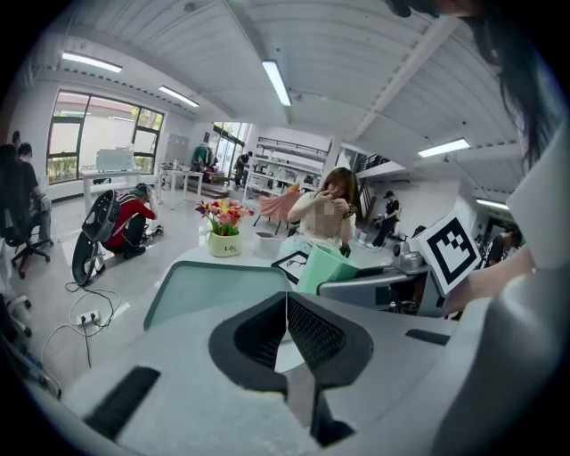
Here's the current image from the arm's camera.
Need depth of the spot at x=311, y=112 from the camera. about 266.4 cm
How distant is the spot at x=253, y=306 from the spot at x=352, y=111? about 350.3 cm
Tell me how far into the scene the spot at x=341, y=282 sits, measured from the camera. about 13.6 cm
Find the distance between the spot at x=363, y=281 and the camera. about 12.2 cm
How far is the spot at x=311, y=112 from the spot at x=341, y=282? about 384.4 cm
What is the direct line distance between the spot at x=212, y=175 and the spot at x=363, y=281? about 555.1 cm
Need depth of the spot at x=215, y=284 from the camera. about 31.5 cm
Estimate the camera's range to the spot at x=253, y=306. about 8.2 cm
